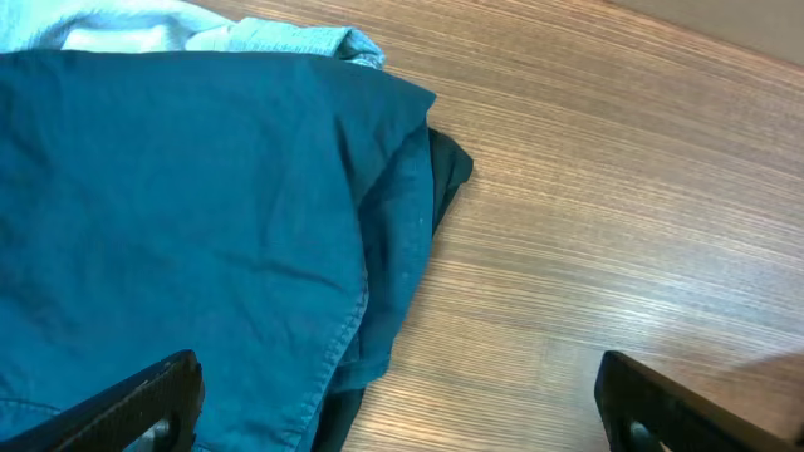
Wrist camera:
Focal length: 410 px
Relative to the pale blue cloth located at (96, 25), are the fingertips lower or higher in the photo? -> lower
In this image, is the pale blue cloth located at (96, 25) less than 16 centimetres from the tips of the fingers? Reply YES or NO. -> NO
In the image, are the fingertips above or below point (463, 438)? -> above
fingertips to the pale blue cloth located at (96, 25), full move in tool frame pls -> left 18.2 centimetres, up 7.4 centimetres, forward 19.7 centimetres
